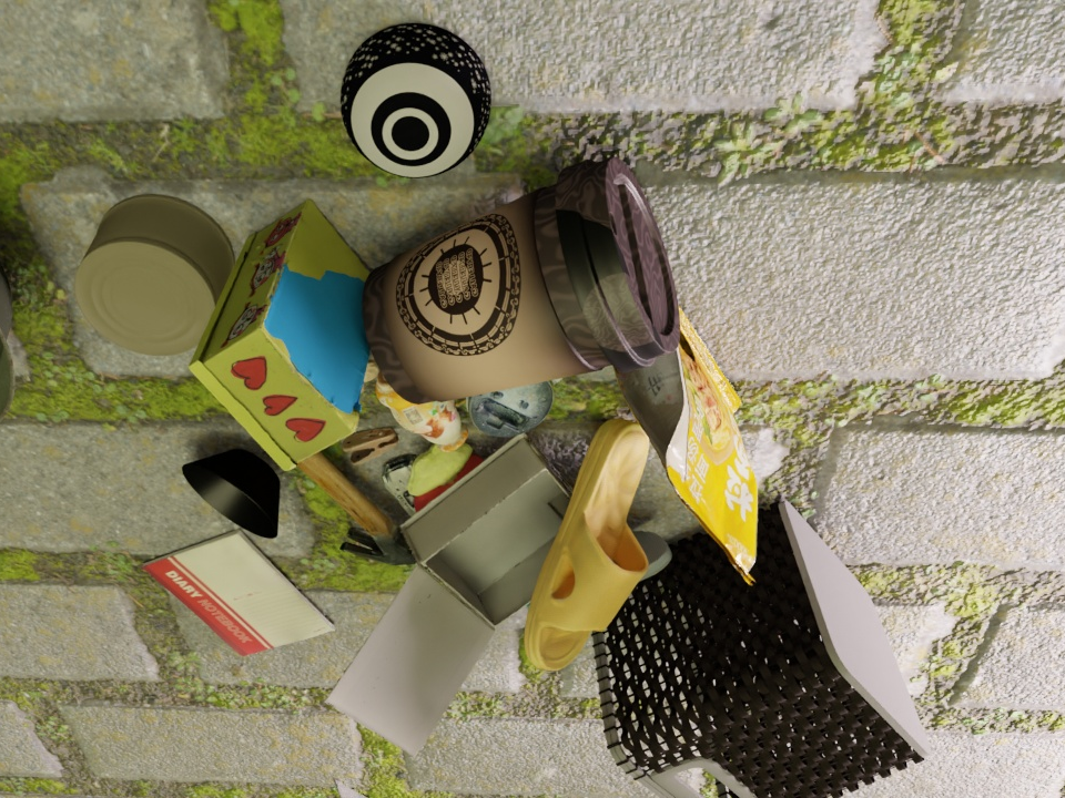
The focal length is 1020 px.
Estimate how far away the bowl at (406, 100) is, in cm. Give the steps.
Edge pixels: (415, 22), (415, 178)
Actual size ≈ 12.1 cm
Apparent size = 178 - 22 = 156 px
Depth = focal length * actual size / apparent size = 1020 * 12.1 / 156 = 79.1 cm
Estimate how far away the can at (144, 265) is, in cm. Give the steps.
Edge pixels: (190, 202), (119, 347)
Actual size ≈ 14.4 cm
Apparent size = sqrt((190 - 119)^2 + (347 - 202)^2) = 161 px
Depth = focal length * actual size / apparent size = 1020 * 14.4 / 161 = 91.2 cm
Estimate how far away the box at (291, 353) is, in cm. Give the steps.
Edge pixels: (228, 279), (358, 425)
Actual size ≈ 16.1 cm
Apparent size = sqrt((358 - 228)^2 + (425 - 279)^2) = 195 px
Depth = focal length * actual size / apparent size = 1020 * 16.1 / 195 = 84.2 cm
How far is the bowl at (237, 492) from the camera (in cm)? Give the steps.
Edge pixels: (183, 465), (277, 535)
Actual size ≈ 12.6 cm
Apparent size = sqrt((277 - 183)^2 + (535 - 465)^2) = 117 px
Depth = focal length * actual size / apparent size = 1020 * 12.6 / 117 = 109.8 cm
